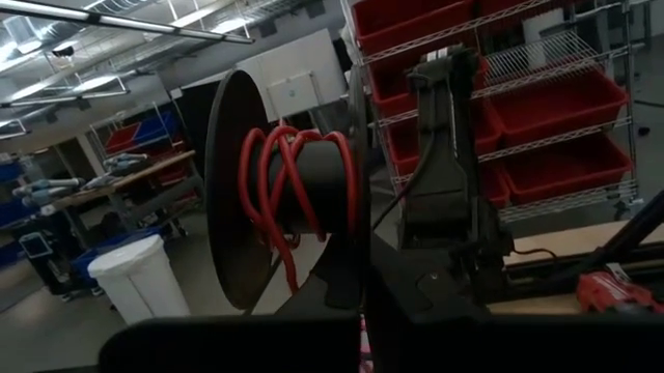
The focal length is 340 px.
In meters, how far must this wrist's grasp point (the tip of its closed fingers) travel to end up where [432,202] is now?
0.252

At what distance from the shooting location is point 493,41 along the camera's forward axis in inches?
76.07

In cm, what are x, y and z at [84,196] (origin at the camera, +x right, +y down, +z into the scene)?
(-230.2, 6.5, 306.5)

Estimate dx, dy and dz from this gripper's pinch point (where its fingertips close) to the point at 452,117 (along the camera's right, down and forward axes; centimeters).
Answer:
(12.5, -10.1, 27.0)

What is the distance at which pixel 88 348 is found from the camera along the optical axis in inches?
94.92

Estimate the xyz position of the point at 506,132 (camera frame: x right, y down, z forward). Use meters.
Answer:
(0.872, -0.289, 1.686)

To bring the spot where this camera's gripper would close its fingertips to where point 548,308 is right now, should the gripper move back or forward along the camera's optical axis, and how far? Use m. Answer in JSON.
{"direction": "forward", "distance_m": 0.408}

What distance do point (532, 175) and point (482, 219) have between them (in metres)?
1.805

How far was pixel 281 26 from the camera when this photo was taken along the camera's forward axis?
16.848ft

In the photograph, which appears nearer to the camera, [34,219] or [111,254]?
[111,254]

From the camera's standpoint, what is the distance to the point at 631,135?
1652 millimetres

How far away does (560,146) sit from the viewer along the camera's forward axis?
1.825 m

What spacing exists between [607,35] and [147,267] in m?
3.262

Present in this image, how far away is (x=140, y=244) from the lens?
2.326m

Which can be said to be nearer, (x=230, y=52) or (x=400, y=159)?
(x=400, y=159)

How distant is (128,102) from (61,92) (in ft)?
3.145

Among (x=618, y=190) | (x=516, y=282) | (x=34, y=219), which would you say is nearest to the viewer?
(x=516, y=282)

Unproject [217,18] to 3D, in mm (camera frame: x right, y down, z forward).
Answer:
(-1701, -2498, 4855)

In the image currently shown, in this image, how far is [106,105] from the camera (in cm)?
539.1

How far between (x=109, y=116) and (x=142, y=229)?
318.5 cm

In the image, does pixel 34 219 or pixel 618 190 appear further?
pixel 34 219

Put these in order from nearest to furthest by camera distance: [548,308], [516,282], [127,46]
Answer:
[548,308] → [516,282] → [127,46]

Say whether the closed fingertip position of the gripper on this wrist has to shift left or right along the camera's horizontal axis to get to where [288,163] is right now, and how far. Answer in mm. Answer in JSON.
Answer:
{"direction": "left", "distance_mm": 24}

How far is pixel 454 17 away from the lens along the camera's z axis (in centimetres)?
159.4

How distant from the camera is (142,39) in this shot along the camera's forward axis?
15.903 feet

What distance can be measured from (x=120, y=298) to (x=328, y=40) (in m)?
3.946

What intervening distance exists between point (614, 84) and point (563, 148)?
1.220 feet
